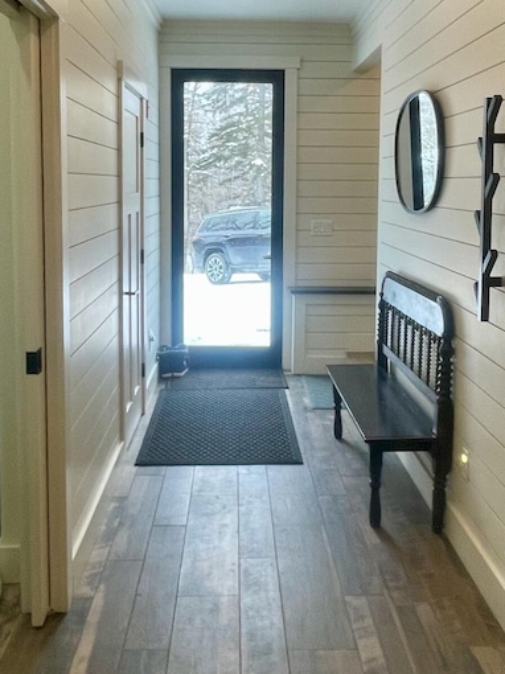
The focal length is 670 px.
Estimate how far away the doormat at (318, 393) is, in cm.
492.2
